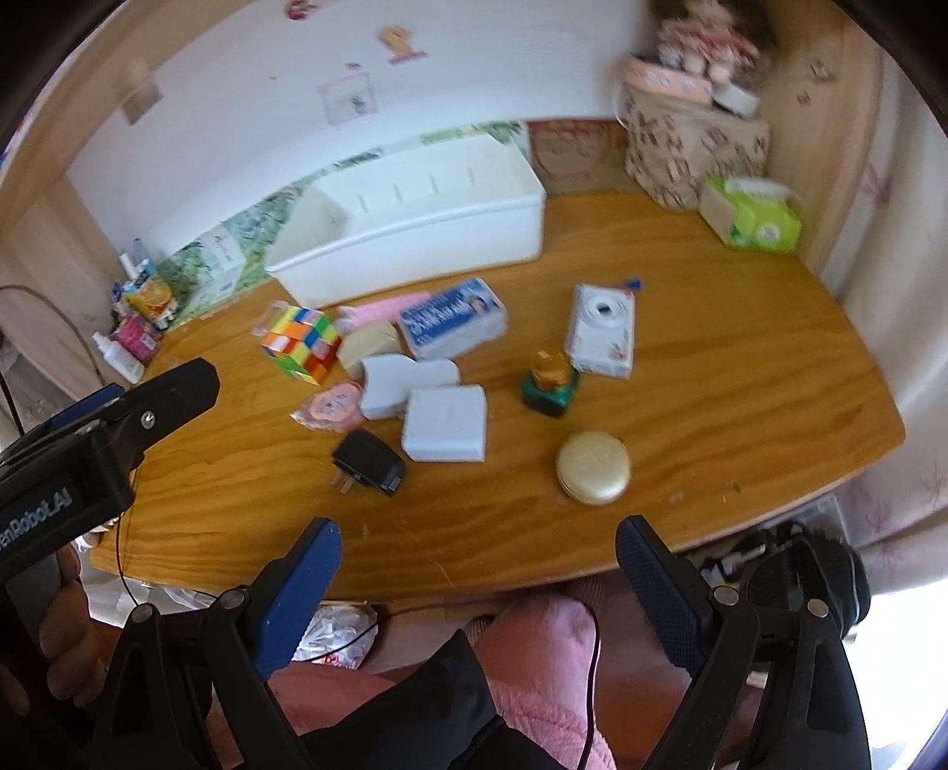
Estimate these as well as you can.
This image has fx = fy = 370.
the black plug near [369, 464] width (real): 4.3cm
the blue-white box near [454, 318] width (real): 8.8cm
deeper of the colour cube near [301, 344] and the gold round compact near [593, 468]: the colour cube
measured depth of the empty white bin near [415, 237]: 32.9cm
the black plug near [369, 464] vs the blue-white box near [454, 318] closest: the black plug
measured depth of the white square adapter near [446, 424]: 26.5cm
